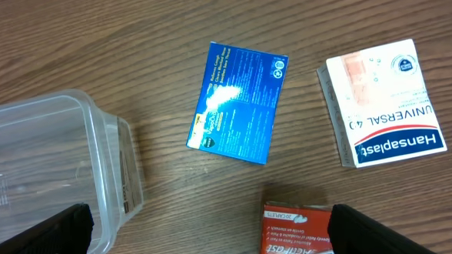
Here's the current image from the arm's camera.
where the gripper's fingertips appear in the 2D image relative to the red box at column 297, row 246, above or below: above
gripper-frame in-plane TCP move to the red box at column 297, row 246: 8 centimeters right; 13 centimeters down
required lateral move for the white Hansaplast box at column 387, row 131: right
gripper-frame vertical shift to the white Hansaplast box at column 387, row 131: 3 centimeters down
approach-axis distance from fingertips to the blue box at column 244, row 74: 18 centimeters
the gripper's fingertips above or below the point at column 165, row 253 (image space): above
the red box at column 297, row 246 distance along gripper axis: 9 centimeters
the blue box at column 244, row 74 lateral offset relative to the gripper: 4 centimeters right
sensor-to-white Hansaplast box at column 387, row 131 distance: 23 centimeters
